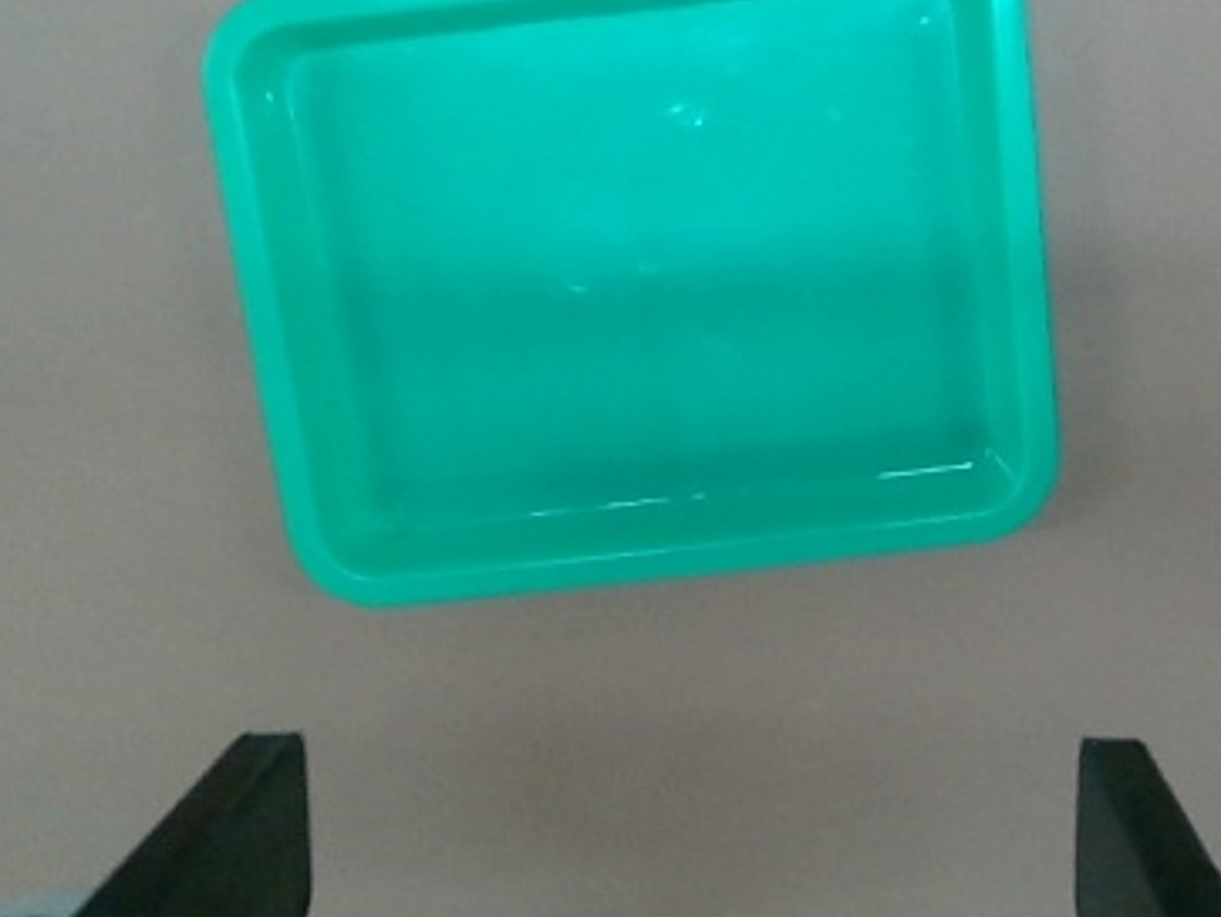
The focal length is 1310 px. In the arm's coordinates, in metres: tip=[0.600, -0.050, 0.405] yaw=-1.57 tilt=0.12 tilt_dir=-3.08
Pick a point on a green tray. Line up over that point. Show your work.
Green tray: at (645, 251)
Where the gripper would land: (747, 224)
Offset right in the image ≈ -0.044 m
Offset up in the image ≈ -0.011 m
Image right, in the arm's axes = (cos(yaw), sin(yaw)) = (cos(-1.57), sin(-1.57)) = (0.001, -1.000)
Image up, in the arm's axes = (-sin(yaw), cos(yaw)) = (1.000, 0.001)
Move = offset right × image right + offset up × image up = -0.044 × (0.001, -1.000) + (-0.011) × (1.000, 0.001) = (-0.011, 0.044) m
Target = tip + move = (0.600, -0.050) + (-0.011, 0.044) = (0.589, -0.006) m
Length of the move = √((-0.011)² + 0.044²) = 0.045 m
Lined up already (within 0.02 m)? 0.045 ≥ 0.02, so no
